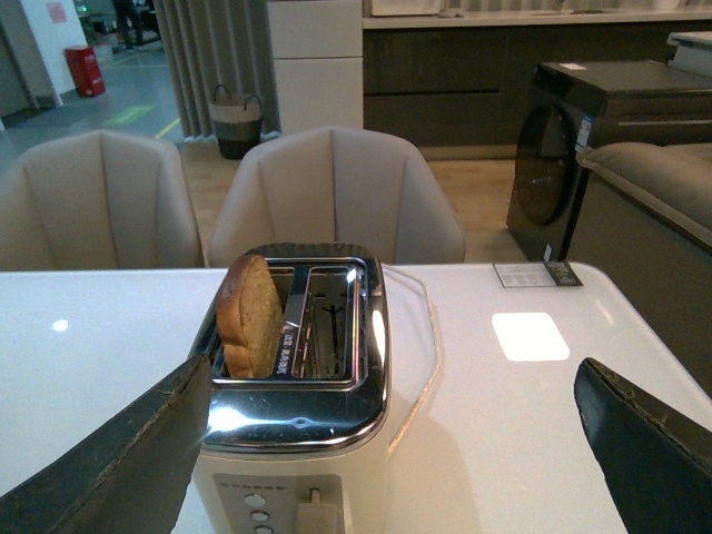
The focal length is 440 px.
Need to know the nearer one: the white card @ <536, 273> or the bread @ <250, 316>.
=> bread
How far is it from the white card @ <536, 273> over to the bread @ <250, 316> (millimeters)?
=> 569
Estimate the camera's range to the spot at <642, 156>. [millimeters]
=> 1350
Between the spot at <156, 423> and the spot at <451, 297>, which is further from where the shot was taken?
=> spot at <451, 297>
